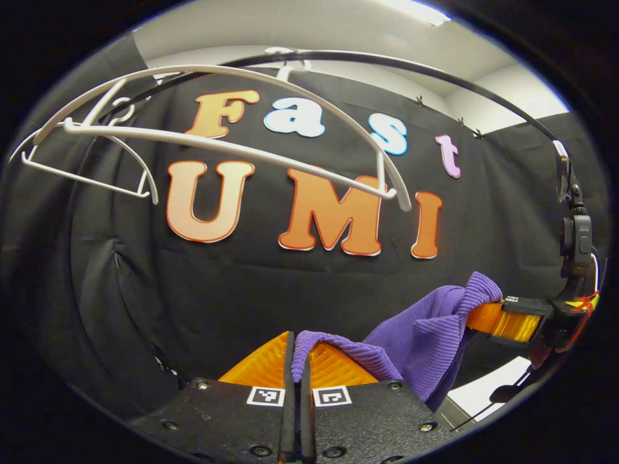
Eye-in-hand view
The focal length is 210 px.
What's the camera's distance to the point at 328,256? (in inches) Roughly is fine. 26 inches
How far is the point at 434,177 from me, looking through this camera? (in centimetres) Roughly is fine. 75 centimetres
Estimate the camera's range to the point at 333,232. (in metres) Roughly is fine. 0.67 metres
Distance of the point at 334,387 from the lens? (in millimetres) 67 millimetres
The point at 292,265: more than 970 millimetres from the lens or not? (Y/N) N
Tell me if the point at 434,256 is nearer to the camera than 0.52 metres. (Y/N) N
